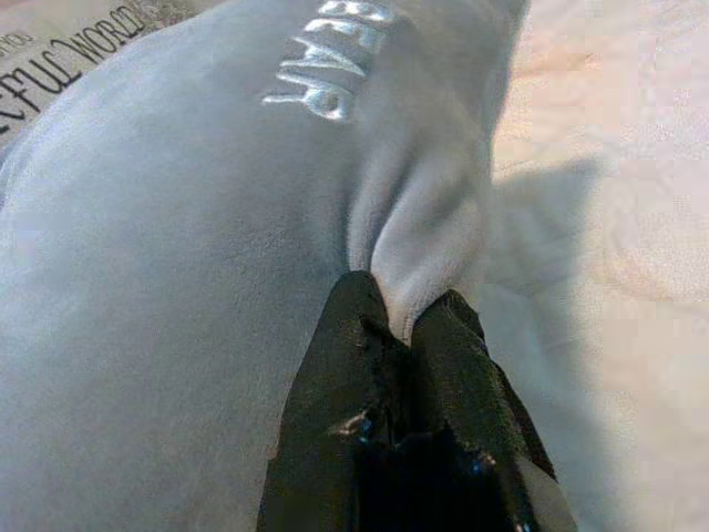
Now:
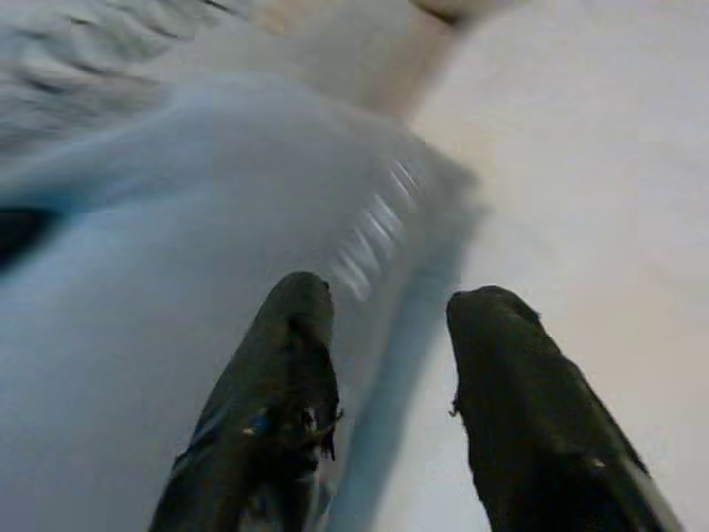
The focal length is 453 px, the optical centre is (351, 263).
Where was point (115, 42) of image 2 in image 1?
out of view
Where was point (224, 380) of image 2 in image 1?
on the gripper
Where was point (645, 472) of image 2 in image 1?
on the gripper
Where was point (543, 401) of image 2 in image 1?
on the gripper
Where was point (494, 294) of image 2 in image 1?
on the gripper
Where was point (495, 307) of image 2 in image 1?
on the gripper
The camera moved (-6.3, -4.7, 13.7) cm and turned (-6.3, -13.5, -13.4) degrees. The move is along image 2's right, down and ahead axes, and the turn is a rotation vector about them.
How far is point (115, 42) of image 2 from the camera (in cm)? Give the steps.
Match in image 1: out of view, so can't triangulate
Depth ≈ 42.7 cm
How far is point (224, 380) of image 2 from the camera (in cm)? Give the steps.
Match in image 1: it moves with the camera, so can't triangulate
Depth ≈ 7.1 cm
